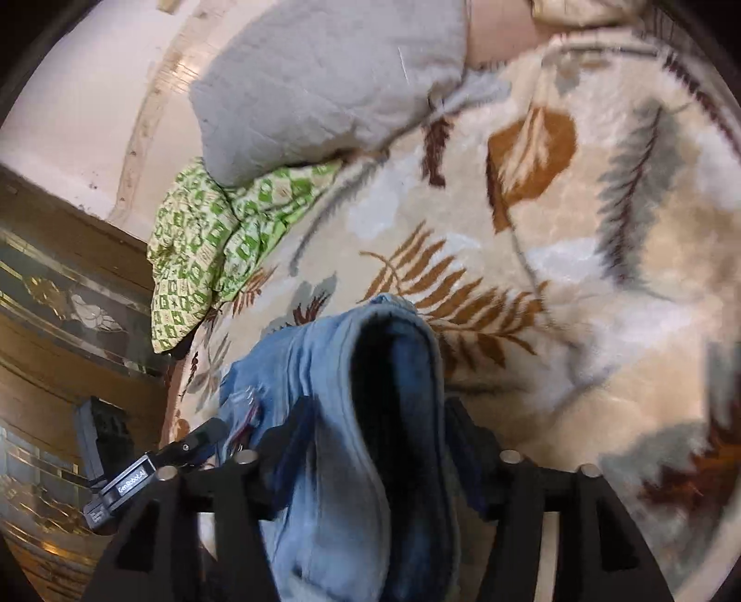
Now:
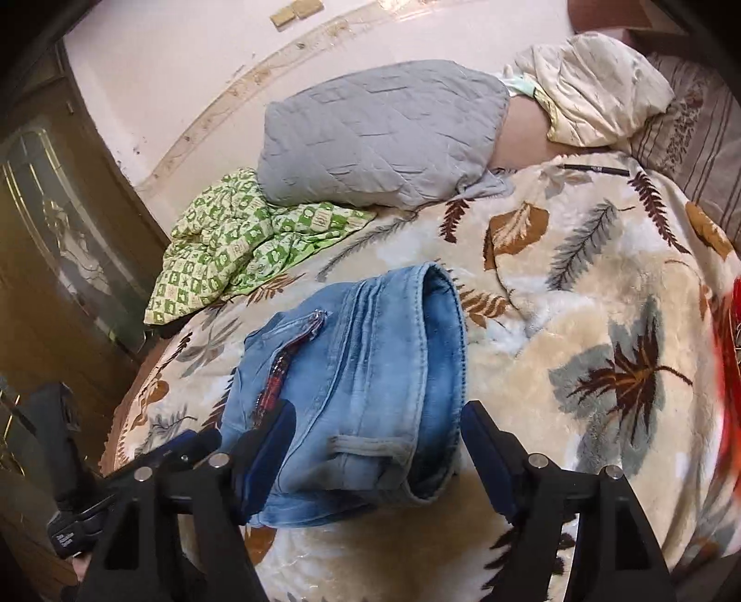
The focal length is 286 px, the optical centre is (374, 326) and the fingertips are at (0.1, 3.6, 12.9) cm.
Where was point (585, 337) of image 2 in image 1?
[668, 405]
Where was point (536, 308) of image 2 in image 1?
[589, 336]
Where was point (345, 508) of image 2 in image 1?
out of view
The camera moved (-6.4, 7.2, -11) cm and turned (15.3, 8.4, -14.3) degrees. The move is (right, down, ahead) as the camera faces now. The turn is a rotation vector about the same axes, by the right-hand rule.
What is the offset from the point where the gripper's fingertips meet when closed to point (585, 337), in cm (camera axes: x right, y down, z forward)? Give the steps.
Match in image 1: (668, 405)
Lens distortion: too large to triangulate
Estimated depth: about 17.9 cm
Right of the camera: about 16.5 cm
Down from the camera: about 0.8 cm
Offset = (right, down, depth) - fingertips = (16.5, 0.8, 17.9) - (0.1, 3.6, 12.9) = (16.4, -2.8, 5.0) cm
Between the fingers? no
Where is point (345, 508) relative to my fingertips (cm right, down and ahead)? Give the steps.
Match in image 1: out of view, so can't triangulate
Estimated depth: about 17.6 cm
Right of the camera: about -2.1 cm
Down from the camera: about 13.2 cm
Offset = (right, down, depth) - fingertips = (-2.1, 13.2, 17.6) - (0.1, 3.6, 12.9) = (-2.2, 9.6, 4.7) cm
Between the fingers? no
